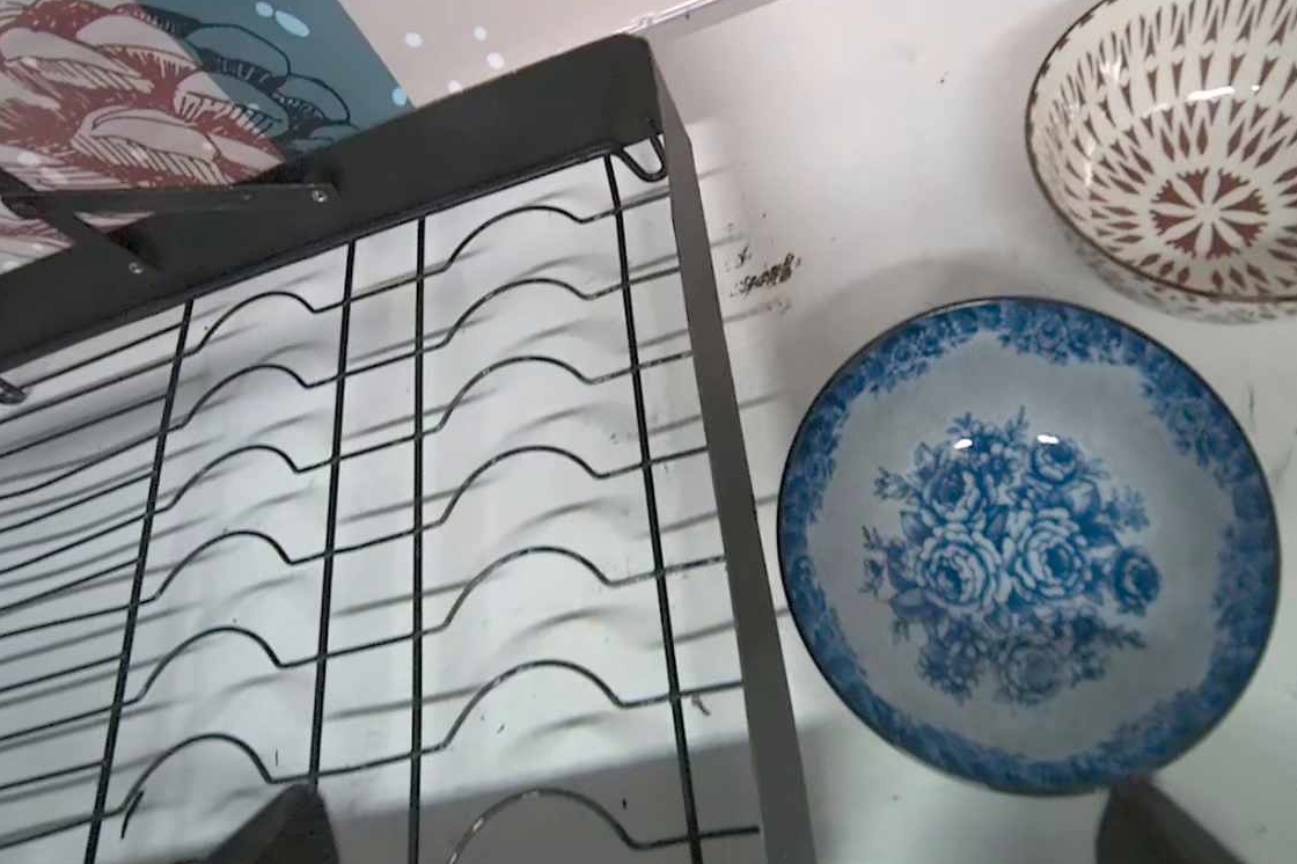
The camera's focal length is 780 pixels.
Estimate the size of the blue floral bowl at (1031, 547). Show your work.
True span ≈ 11.7 cm
Opposite edges: (921, 760), (1136, 331)
Apparent span = √((1136 − 921)² + (760 − 331)²) = 480 px
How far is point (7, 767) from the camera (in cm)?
31.9
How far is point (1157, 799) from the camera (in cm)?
8.3
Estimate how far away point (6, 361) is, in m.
0.387
